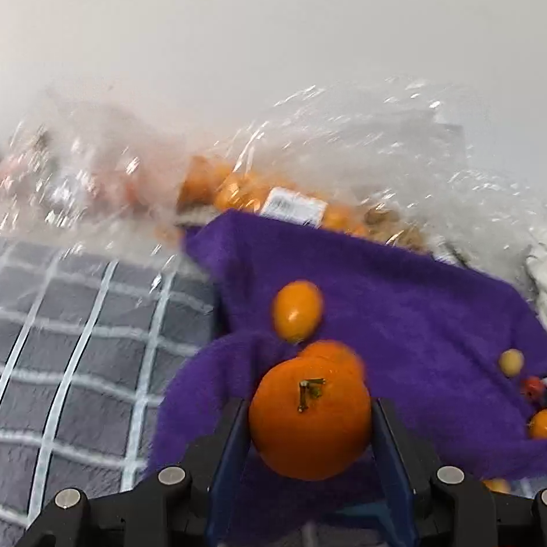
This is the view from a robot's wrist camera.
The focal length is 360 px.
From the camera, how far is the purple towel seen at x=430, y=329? About 30 centimeters from the camera.
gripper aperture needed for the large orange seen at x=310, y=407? I'd put it at 4 centimeters.
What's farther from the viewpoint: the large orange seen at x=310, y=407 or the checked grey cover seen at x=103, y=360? The checked grey cover, by depth.
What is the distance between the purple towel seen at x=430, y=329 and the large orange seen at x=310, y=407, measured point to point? It comes to 22 centimeters.
